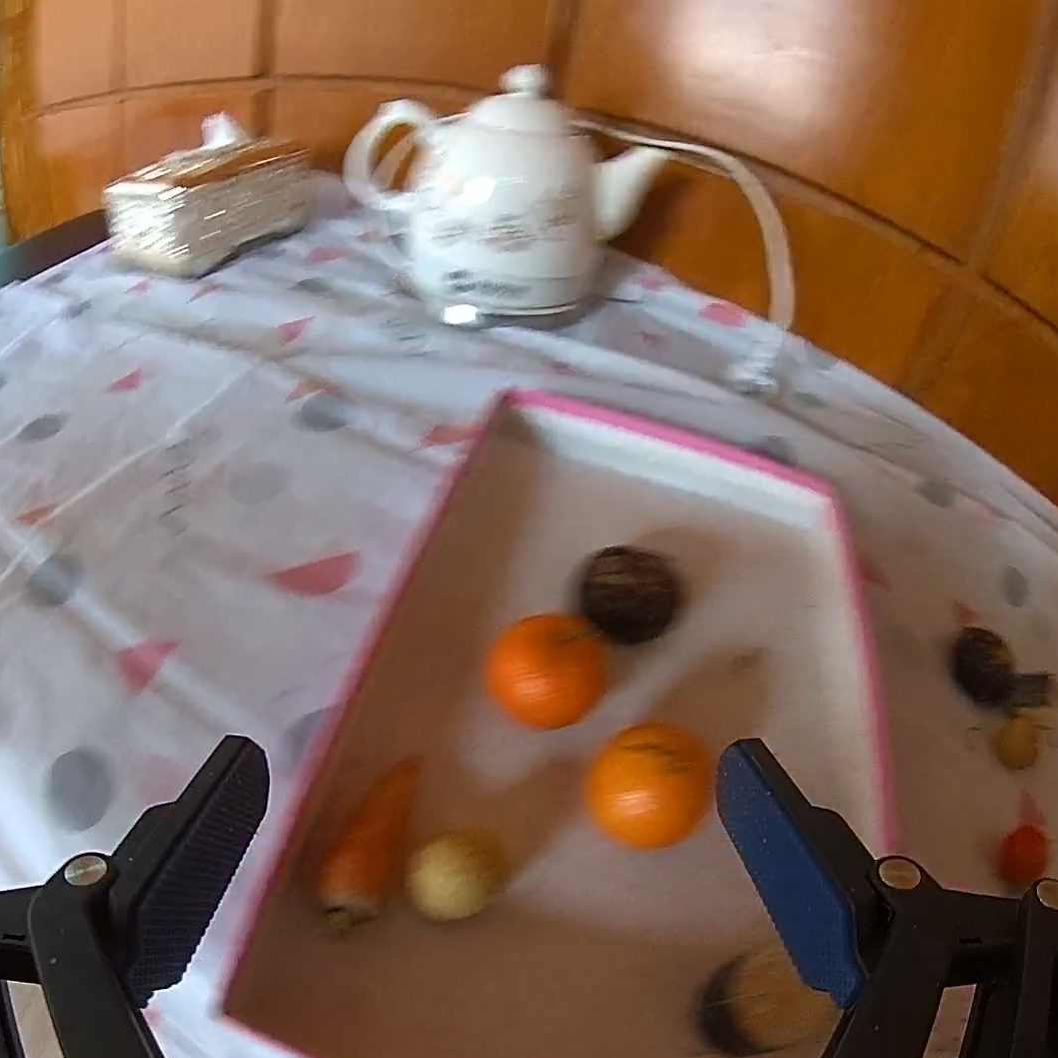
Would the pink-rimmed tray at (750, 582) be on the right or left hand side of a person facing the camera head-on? left
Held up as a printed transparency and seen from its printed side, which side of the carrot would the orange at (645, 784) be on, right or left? right
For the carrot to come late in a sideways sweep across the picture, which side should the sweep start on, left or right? right
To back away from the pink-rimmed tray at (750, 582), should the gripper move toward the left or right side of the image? left
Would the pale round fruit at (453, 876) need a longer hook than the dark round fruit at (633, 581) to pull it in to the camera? no
